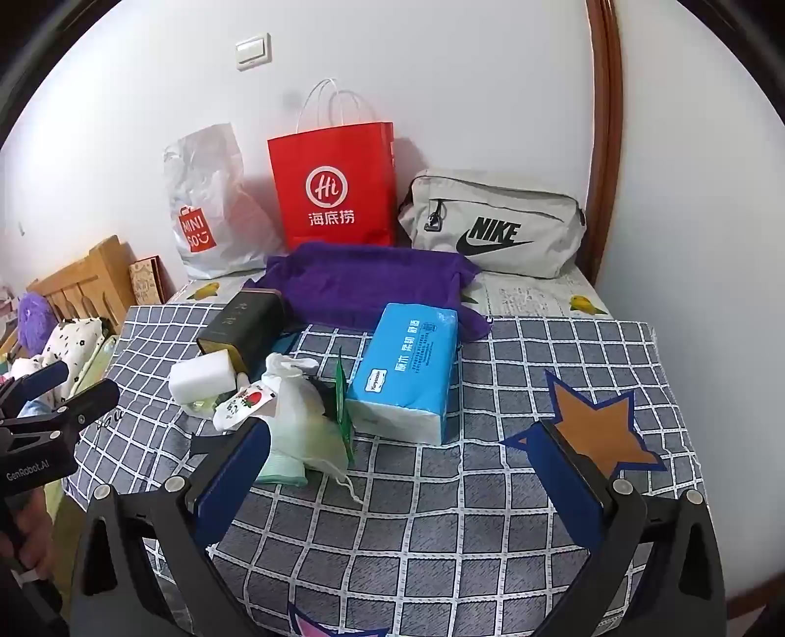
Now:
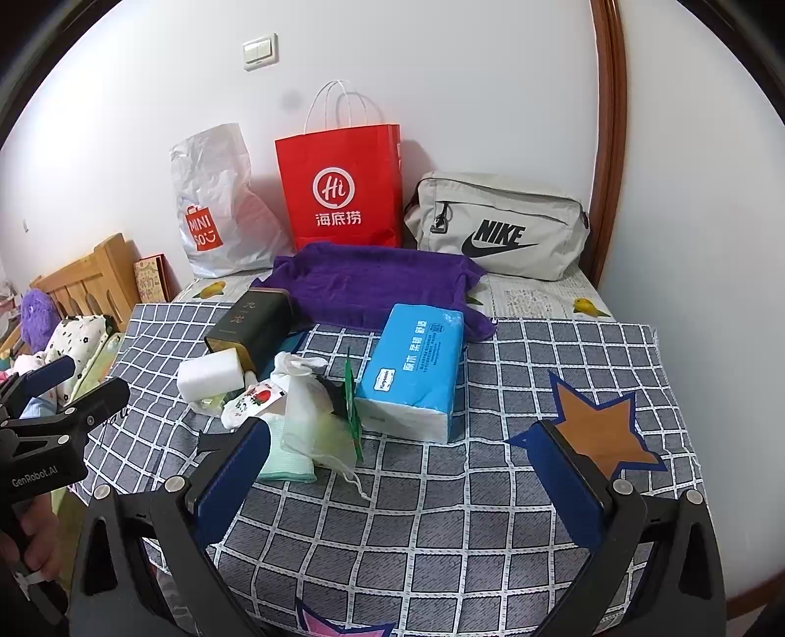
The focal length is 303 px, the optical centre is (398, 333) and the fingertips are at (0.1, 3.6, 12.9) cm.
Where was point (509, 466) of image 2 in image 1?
[504, 468]
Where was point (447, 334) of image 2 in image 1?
[440, 334]
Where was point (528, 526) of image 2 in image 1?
[524, 529]
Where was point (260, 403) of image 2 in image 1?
[251, 405]
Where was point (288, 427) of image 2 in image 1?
[279, 429]
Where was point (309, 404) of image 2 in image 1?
[300, 406]
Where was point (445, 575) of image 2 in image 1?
[439, 579]
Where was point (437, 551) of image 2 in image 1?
[430, 555]
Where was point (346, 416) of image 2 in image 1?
[336, 418]
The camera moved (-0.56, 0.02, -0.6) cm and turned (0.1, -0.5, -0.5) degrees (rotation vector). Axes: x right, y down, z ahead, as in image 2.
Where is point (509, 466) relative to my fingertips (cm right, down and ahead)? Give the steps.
In image 1: (504, 468)
Lens distortion: too large to triangulate
Estimated depth ≈ 24.8 cm
Right of the camera ≈ 10.2 cm
Down from the camera ≈ 12.3 cm
From the fingertips = (right, down, depth) - fingertips = (10.2, 12.3, 24.8) - (0.1, 3.6, 12.9) = (10.1, 8.7, 11.9) cm
Between the fingers? no
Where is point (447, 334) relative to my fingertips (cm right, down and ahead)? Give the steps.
In image 1: (440, 334)
Lens distortion: small
Without the rotation = (440, 334) rotated by (-0.1, 0.5, 0.5) degrees = (443, 335)
Disparity in x = 443 - 447 = -4 px, too small to triangulate
Estimated depth ≈ 32.9 cm
Right of the camera = (x - centre x) · depth / focal length = (447 - 398) · 32.9 / 303 = 5.3 cm
Down from the camera = (y - centre y) · depth / focal length = (334 - 333) · 32.9 / 303 = 0.1 cm
From the fingertips = (right, down, depth) - fingertips = (5.3, 0.1, 32.9) - (0.1, 3.6, 12.9) = (5.2, -3.5, 20.0) cm
Between the fingers? no
